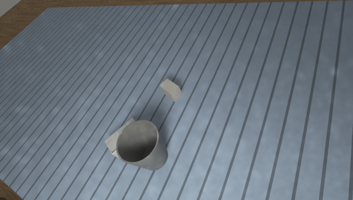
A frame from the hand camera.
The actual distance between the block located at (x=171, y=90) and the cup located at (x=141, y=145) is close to 154 mm.
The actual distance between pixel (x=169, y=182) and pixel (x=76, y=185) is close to 232 mm.
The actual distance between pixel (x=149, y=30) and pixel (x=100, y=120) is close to 393 mm.
